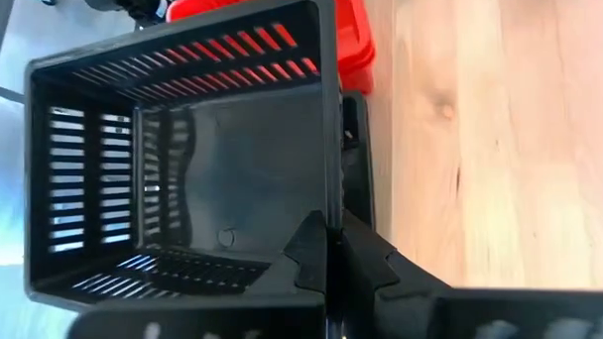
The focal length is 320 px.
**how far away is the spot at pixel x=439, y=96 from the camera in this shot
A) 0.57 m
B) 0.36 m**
B

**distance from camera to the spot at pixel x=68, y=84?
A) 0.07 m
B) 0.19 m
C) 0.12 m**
B

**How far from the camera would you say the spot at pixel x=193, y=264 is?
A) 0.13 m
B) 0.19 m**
B

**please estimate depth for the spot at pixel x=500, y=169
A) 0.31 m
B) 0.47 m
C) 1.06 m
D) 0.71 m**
A

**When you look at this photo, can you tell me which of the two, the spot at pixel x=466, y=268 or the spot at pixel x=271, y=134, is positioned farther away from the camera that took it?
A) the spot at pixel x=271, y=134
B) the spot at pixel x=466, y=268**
B

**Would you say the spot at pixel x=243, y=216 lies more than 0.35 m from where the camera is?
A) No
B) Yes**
A

